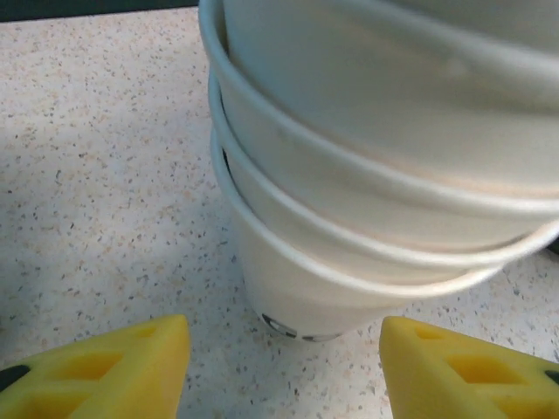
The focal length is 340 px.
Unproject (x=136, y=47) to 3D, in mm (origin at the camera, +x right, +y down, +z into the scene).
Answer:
(-120, -136, 284)

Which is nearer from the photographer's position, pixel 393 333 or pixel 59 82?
pixel 393 333

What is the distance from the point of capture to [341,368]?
0.163 metres

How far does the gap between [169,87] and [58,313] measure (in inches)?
6.91

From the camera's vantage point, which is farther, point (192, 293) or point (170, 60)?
point (170, 60)

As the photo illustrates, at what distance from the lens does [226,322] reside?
0.555ft

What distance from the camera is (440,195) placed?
0.160 ft

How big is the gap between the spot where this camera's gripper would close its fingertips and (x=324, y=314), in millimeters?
17

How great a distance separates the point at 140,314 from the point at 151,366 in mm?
106

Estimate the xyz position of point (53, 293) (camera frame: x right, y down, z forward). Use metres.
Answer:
(-0.112, 0.042, 0.167)

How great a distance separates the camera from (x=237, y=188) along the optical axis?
75 millimetres

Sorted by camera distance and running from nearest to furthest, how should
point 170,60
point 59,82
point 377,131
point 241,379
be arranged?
1. point 377,131
2. point 241,379
3. point 59,82
4. point 170,60

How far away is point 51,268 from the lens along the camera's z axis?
0.173 m

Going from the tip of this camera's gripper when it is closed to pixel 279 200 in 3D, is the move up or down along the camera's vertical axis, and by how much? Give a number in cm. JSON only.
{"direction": "up", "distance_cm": 3.6}

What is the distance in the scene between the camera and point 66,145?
0.218m

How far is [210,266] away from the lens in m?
0.184

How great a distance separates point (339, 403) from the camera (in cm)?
15.5

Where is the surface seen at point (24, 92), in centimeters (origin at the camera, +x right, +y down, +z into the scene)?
(-18.2, -8.3, 24.0)

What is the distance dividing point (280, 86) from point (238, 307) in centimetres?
14.3

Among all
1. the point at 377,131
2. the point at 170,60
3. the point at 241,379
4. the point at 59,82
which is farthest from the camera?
the point at 170,60

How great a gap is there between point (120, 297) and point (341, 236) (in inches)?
5.80

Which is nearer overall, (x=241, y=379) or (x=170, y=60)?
(x=241, y=379)

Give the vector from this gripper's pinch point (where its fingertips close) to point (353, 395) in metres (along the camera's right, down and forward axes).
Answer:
(0.033, 0.053, 0.064)

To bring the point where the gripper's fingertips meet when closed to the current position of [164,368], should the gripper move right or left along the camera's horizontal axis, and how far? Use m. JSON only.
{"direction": "left", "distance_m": 0.028}

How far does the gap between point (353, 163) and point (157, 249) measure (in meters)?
0.160

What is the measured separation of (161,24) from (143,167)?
0.171 m

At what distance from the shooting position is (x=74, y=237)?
18.4 centimetres
